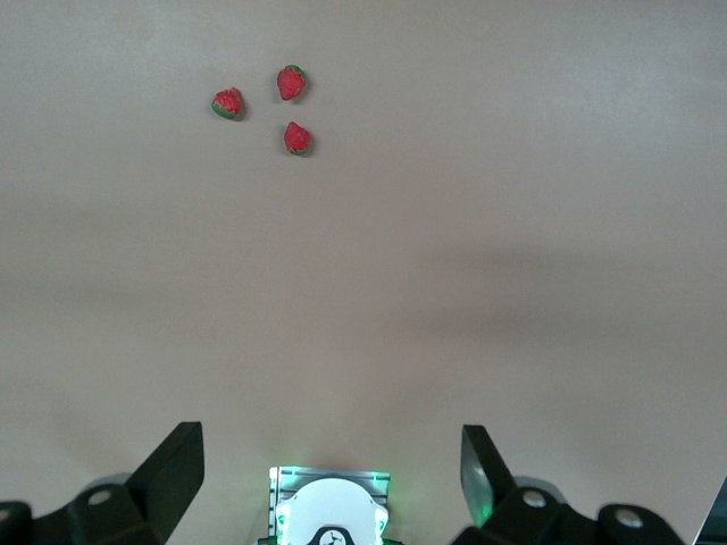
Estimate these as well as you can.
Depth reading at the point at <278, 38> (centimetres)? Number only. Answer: 51.3
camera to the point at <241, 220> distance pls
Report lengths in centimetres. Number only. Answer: 58.2
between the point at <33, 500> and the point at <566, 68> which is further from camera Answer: point at <33, 500>
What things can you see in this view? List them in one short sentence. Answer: I can see three strawberries on a plain pale surface, two black gripper fingers, and a white and silver device with a green glow.
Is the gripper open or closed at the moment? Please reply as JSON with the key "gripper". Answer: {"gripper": "open"}
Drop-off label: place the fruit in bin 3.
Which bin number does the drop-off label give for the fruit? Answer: The label says the fruit goes in bin 3.
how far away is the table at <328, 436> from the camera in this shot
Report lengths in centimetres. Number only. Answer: 69.8
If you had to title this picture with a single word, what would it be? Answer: Strawberries
